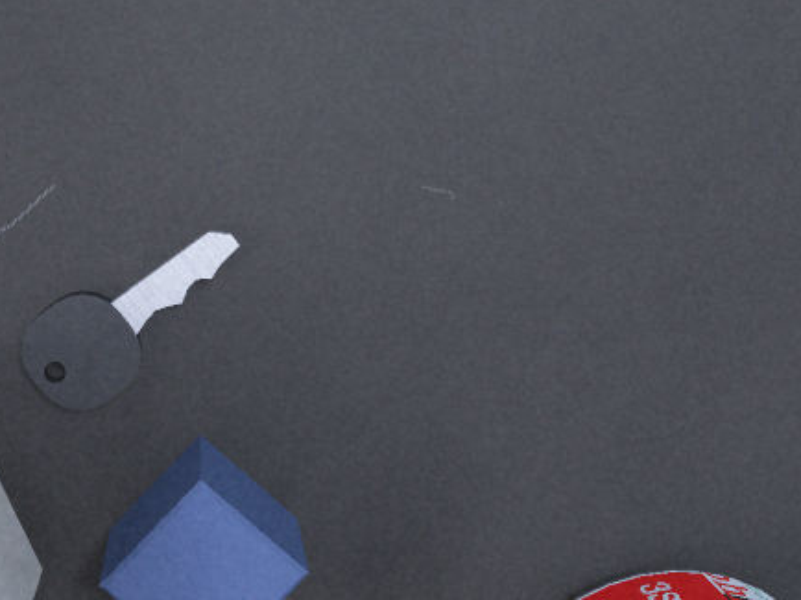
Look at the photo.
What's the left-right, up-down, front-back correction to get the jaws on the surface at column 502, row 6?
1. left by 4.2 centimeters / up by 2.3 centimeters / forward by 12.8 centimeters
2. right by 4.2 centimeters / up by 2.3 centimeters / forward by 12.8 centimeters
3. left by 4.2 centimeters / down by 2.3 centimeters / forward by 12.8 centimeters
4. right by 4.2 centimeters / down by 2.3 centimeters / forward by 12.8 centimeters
2
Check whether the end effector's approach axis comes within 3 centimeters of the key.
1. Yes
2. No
2
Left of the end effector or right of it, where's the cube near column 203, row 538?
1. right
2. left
2
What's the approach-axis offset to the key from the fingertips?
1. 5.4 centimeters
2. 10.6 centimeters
2
